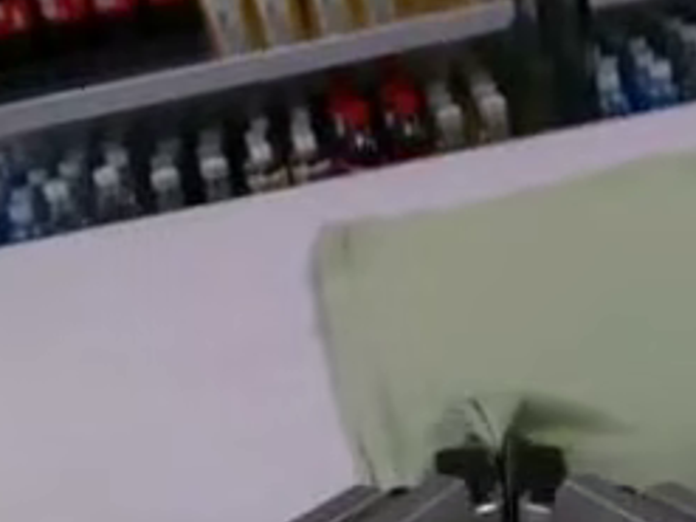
Checking: how far is the point at (66,100) from my camera right now?
a. 237.6 cm
b. 131.2 cm
Answer: b.
From the camera's viewpoint, is the point at (215,238) closer in than the point at (162,466)?
a. No
b. Yes
Answer: a.
When you look at this picture and think about how far things are from the camera, which would you say is nearer, the point at (159,49) or the point at (531,348)?
a. the point at (531,348)
b. the point at (159,49)
Answer: a.
Which is at a greater distance from the camera, the point at (18,142) or the point at (164,458)?
a. the point at (164,458)
b. the point at (18,142)
Answer: b.
